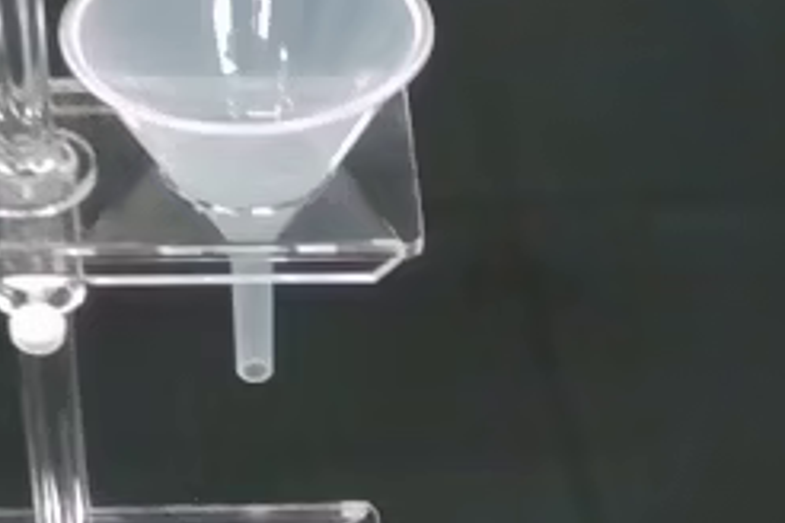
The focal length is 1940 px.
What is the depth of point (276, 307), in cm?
73.6
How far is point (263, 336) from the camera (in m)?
0.529
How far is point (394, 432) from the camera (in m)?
0.685
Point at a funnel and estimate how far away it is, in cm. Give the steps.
Location: (250, 84)
Edge pixels: (166, 182), (433, 33)
Apparent span = √((433 - 166)² + (182 - 33)²) = 306 px
Real span ≈ 7.4 cm
Depth = focal length · real span / apparent span = 1940 · 7.4 / 306 = 46.9 cm
